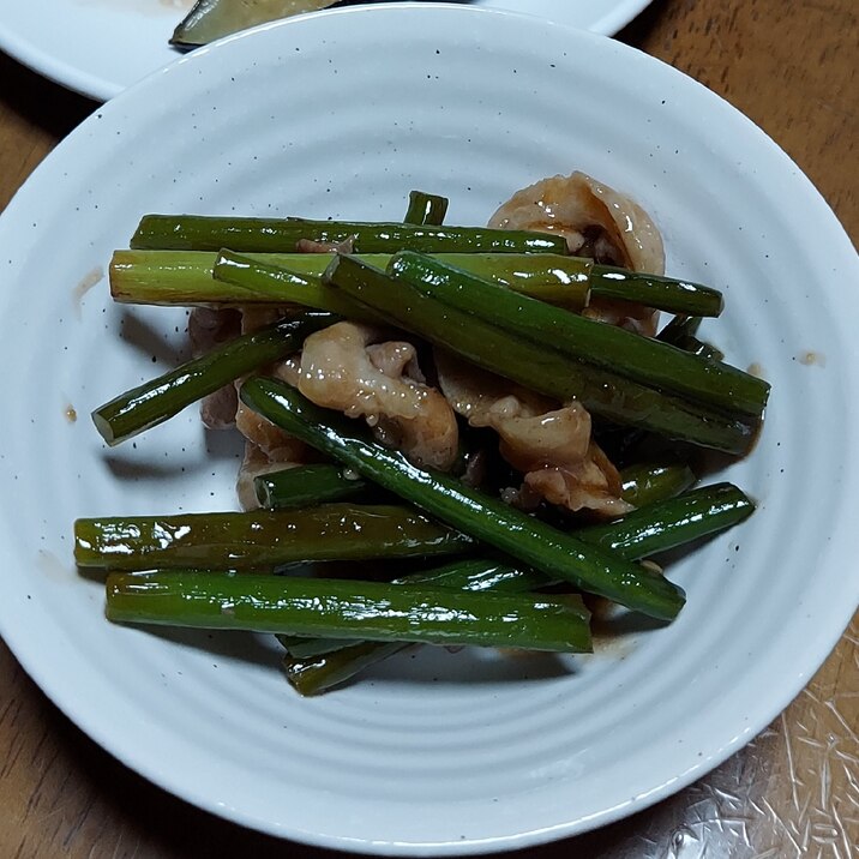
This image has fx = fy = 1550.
[request] The fatty pork slice at 536,440 is how far from the camera?
A) 0.148 m
B) 0.069 m
C) 0.032 m
D) 0.319 m
[reply] D
